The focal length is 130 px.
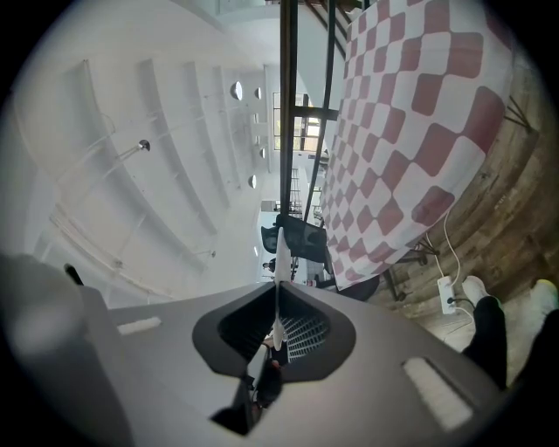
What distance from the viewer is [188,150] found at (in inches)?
120.55

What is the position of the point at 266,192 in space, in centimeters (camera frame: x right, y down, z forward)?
(-70.6, -144.5, 689.0)

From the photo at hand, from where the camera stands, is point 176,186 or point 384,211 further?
point 176,186

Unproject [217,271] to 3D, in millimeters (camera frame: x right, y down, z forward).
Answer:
(-2148, 1801, 4165)

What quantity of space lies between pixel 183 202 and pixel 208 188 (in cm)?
126.9

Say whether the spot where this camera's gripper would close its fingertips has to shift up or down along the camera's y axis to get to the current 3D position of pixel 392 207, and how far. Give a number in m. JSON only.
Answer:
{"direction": "up", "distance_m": 0.083}

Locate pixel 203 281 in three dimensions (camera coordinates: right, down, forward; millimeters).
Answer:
(-2492, 2021, 3765)

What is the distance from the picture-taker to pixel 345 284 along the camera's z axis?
51.7 centimetres

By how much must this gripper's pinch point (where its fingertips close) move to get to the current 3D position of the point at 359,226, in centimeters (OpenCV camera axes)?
(27.8, -3.0, 30.9)

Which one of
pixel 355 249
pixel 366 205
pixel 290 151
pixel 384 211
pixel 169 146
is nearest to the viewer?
pixel 384 211

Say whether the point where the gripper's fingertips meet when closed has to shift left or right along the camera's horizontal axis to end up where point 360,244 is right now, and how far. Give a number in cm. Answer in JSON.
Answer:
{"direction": "right", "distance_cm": 27.5}

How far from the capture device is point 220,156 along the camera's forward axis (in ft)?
14.726

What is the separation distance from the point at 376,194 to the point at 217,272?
491.5 centimetres

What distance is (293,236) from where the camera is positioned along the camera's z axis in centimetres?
115.2

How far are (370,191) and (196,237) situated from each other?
460.1cm

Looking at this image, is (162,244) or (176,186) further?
(176,186)

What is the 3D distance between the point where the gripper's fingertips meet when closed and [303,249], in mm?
1155

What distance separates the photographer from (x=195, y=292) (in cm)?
346.4

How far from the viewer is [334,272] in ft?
1.948

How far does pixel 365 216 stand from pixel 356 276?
0.224 meters

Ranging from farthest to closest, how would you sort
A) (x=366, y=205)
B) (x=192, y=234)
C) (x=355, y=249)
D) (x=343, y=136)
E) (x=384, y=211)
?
(x=192, y=234) → (x=343, y=136) → (x=355, y=249) → (x=366, y=205) → (x=384, y=211)

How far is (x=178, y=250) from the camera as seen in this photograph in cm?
304.2

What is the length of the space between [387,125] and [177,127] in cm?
419.1

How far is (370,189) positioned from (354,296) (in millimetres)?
846

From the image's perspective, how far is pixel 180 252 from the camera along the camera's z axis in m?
3.094

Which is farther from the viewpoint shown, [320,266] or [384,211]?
[320,266]

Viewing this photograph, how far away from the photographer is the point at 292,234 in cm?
114.1
